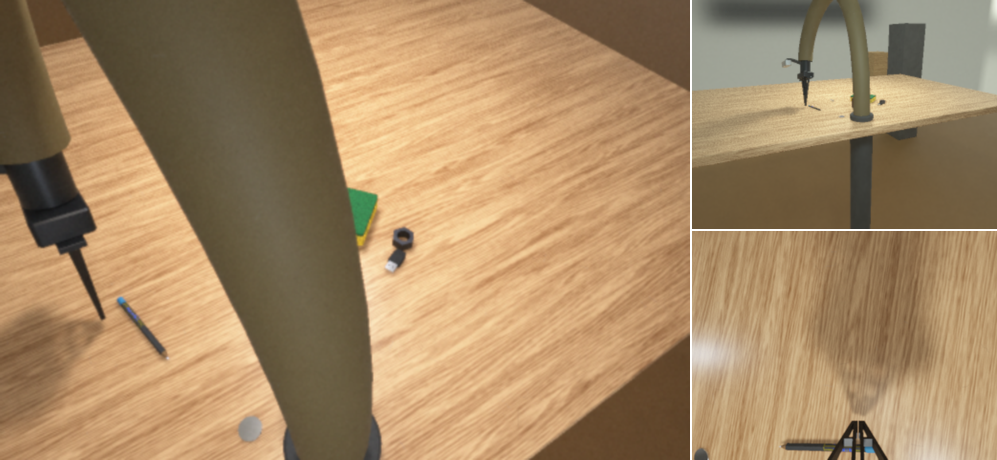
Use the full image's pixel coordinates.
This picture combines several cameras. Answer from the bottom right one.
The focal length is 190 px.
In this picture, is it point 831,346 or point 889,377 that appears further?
point 831,346

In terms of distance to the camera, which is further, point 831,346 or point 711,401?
point 711,401

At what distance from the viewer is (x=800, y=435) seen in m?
0.200

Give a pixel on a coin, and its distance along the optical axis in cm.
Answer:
[701, 454], 24.0 cm

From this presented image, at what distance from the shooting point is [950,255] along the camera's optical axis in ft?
0.536

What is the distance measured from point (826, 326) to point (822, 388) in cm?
6.4

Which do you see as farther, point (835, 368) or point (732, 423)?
point (732, 423)

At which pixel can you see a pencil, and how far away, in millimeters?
(821,447), 183 millimeters

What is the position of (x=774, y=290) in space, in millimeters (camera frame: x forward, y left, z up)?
(226, 81, 64)

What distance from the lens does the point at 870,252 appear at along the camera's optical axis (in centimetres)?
18.9

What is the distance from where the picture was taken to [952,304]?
0.160 m

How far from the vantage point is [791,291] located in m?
0.218

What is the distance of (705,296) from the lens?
0.862 ft

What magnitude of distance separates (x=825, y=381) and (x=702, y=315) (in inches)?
7.66

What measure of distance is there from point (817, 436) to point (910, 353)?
12.3cm

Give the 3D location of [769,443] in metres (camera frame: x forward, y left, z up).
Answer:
(0.212, 0.081, -0.107)

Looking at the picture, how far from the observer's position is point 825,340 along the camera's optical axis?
7.82 inches

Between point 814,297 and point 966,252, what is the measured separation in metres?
0.149

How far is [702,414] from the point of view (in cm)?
24.7
